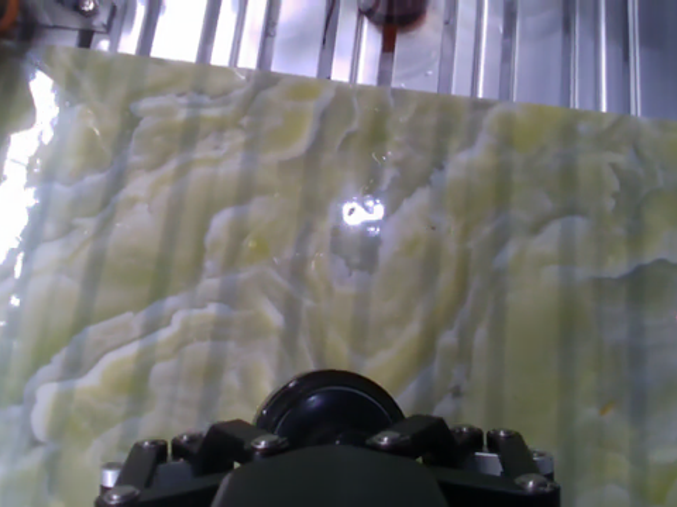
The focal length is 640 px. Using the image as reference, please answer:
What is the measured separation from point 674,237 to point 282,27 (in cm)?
28.4

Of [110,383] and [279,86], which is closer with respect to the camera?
[110,383]

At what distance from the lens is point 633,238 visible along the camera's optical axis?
39.0 centimetres

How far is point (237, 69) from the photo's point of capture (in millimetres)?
417

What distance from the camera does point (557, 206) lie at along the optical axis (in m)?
0.40

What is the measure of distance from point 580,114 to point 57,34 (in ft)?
1.14

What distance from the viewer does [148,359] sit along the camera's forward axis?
365 mm

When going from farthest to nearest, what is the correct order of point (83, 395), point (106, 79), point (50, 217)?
point (106, 79), point (50, 217), point (83, 395)

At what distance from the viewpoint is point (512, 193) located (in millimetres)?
397

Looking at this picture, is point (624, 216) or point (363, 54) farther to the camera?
point (363, 54)

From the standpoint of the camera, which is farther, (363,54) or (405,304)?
(363,54)

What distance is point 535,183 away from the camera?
0.40m

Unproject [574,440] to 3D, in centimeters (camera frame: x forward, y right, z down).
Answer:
(35.8, 13.2, 10.4)

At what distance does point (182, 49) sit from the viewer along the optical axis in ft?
1.39

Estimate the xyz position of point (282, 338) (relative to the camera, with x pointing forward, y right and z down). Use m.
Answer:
(0.370, -0.032, 0.050)

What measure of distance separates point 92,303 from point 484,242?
23.6 centimetres

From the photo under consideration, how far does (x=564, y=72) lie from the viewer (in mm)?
424

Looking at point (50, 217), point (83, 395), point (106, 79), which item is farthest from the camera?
point (106, 79)

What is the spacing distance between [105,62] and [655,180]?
1.181ft

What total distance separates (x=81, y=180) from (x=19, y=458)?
0.16 meters

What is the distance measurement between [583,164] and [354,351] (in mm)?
187

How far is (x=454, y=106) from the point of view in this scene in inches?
16.25

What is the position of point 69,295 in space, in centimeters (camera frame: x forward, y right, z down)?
(37.4, -15.7, 2.4)
